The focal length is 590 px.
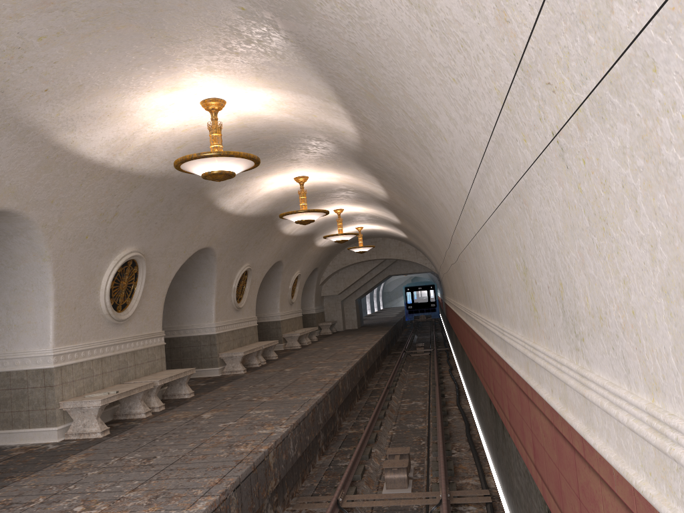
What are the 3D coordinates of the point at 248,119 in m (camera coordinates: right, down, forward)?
(-1.24, -1.81, 7.84)

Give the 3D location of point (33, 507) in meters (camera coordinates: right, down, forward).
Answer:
(-2.66, 2.16, 5.11)

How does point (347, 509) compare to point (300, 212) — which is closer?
point (347, 509)

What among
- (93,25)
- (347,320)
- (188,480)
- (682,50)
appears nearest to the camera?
(682,50)

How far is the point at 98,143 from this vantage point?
699cm

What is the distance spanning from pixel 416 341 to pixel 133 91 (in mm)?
26711

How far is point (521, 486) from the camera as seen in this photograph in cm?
536

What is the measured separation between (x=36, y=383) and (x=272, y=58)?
5.50m

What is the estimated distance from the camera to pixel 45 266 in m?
7.69

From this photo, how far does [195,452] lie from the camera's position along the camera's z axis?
6.55m

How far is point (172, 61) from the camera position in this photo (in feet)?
19.0

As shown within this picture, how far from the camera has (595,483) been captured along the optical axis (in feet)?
7.17

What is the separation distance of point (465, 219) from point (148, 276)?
6.88 meters

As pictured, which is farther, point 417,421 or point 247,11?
point 417,421

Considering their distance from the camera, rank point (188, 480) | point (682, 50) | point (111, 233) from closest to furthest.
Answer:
point (682, 50) → point (188, 480) → point (111, 233)

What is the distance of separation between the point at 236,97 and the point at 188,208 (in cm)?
391

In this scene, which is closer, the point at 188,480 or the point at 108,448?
the point at 188,480

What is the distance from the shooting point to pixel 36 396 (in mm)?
7902

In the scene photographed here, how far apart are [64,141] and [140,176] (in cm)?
182

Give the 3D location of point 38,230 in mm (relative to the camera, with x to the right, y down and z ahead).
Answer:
(-3703, -322, 7225)

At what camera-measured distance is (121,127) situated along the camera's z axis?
274 inches

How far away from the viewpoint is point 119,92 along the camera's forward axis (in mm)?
6215

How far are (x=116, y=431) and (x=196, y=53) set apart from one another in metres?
5.29
